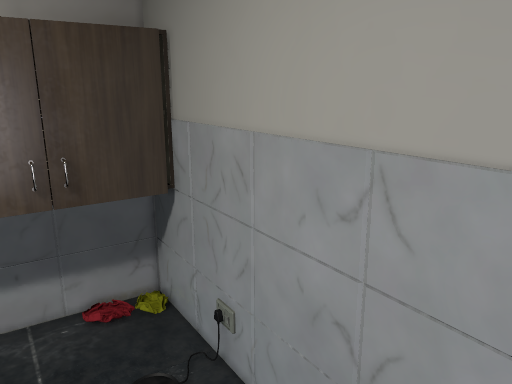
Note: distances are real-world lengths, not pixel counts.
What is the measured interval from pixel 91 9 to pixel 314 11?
118.9 cm

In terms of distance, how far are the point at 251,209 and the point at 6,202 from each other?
0.86 meters

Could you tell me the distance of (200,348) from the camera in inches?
66.12

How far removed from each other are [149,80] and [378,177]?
43.22 inches

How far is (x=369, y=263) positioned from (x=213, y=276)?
32.09 inches

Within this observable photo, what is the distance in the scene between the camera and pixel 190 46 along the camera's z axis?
1494 millimetres

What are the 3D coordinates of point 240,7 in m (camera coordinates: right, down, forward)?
(-0.045, -0.532, 1.192)

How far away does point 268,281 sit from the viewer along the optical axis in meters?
1.25

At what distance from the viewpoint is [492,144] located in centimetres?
65.4

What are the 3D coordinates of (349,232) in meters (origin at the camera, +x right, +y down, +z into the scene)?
(0.212, 0.092, 0.936)

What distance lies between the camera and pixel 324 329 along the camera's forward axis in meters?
1.06

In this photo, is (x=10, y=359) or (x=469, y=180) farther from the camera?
(x=10, y=359)

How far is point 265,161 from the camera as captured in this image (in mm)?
1179

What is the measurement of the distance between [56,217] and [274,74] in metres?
1.24

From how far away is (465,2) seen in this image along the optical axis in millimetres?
658

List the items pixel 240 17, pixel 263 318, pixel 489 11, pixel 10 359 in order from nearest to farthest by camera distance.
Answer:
pixel 489 11, pixel 240 17, pixel 263 318, pixel 10 359

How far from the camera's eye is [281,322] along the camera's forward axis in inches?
48.23

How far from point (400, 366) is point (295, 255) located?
0.38 meters

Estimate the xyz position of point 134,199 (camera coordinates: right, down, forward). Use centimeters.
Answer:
(-58.5, 3.6, 199.0)

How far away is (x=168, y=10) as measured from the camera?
5.284 feet

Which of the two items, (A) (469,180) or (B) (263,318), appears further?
(B) (263,318)

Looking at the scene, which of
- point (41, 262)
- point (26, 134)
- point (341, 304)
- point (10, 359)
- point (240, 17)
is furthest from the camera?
point (41, 262)
